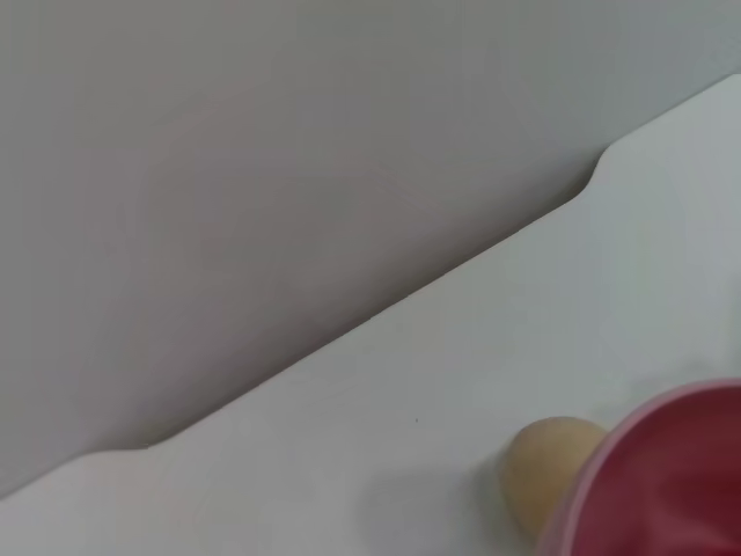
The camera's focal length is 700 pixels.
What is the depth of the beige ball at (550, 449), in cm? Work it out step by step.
Real size ≈ 5.2 cm
Endpoints: (510, 510), (572, 417)
Size in the image = √((572 - 510)² + (510 - 417)²) = 112 px
Distance from the camera = focal length · real size / size in the image = 700 · 5.2 / 112 = 32.5 cm
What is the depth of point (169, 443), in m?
0.41
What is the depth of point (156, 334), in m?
0.39
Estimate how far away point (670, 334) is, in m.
0.40
